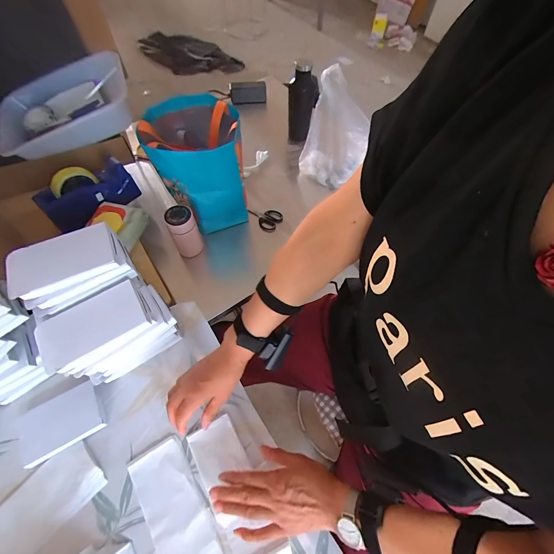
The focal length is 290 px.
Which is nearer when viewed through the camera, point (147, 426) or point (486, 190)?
point (486, 190)

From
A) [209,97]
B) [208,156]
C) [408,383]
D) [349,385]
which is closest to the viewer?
[408,383]

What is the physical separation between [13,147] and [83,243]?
51.9 centimetres

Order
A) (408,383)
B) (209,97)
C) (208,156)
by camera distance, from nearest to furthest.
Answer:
(408,383) < (208,156) < (209,97)

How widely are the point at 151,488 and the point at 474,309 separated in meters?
0.530

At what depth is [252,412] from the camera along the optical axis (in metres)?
0.520

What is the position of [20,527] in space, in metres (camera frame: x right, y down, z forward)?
(-0.384, 0.374, 0.429)

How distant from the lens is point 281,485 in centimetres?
40.4

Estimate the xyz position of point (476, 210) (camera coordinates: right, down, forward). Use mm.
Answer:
(130, -44, 187)

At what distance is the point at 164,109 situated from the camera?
68.8 cm

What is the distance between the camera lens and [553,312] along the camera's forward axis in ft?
0.508

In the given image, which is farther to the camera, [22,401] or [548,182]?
[22,401]

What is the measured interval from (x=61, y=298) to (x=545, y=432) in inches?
22.64

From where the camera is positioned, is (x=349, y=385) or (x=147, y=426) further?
(x=147, y=426)

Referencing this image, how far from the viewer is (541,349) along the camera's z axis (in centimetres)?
16.2

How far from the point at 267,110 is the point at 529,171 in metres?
1.161

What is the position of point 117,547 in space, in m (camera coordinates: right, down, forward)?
(-0.234, 0.397, 0.420)

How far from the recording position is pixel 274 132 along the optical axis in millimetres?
1189

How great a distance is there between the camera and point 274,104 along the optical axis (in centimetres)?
114.4

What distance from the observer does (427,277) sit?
0.743 feet

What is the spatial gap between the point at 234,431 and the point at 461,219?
0.470m

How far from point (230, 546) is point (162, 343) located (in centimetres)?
33.2

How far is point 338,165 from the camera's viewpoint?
82.2 centimetres
